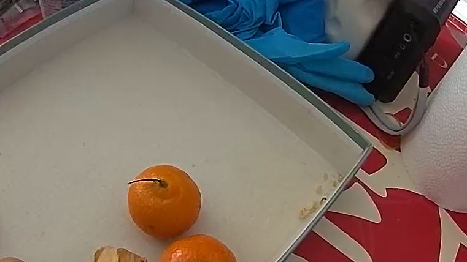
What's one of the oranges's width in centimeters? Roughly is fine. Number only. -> 4
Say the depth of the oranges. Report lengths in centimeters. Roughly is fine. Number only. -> 17
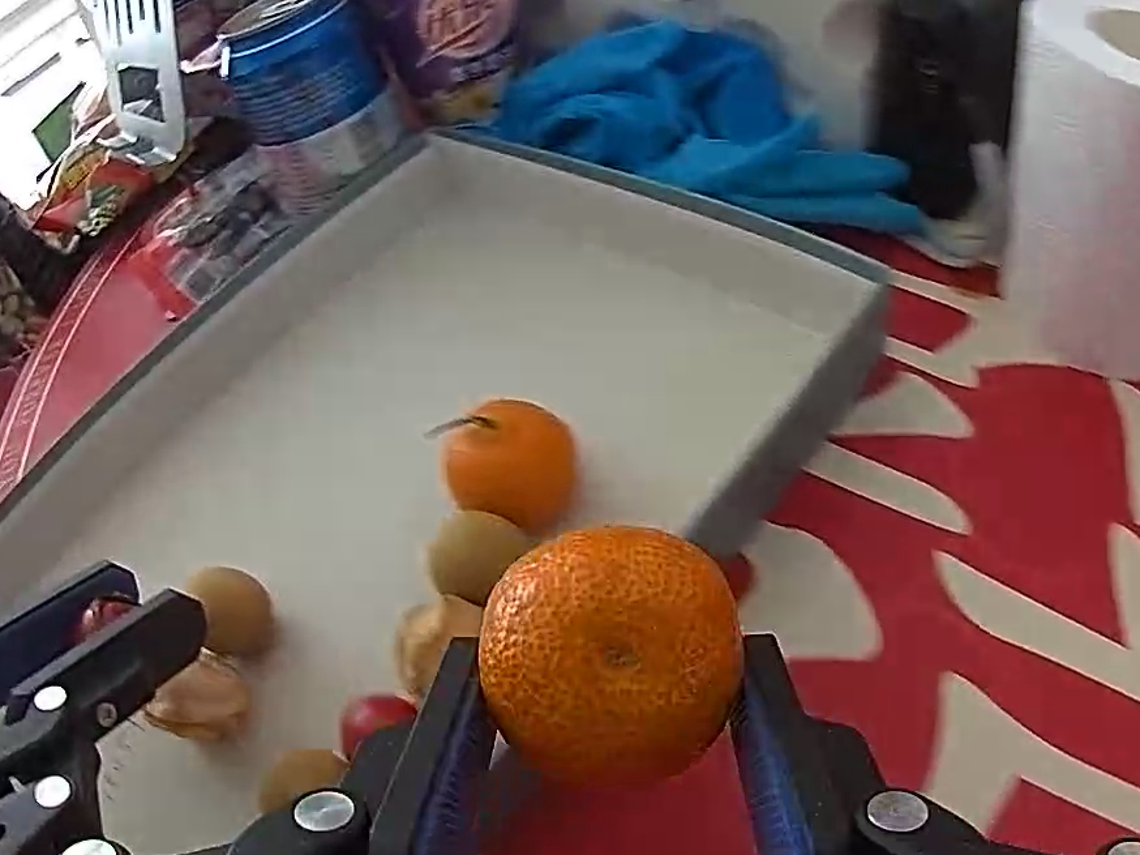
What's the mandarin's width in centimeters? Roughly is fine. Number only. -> 4
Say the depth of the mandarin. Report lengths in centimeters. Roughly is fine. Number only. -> 10
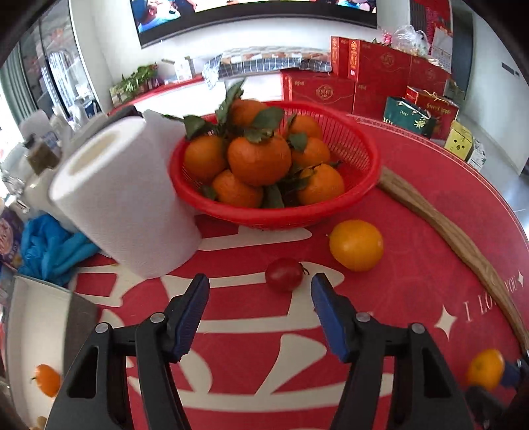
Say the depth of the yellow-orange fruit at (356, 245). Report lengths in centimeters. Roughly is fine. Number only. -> 11
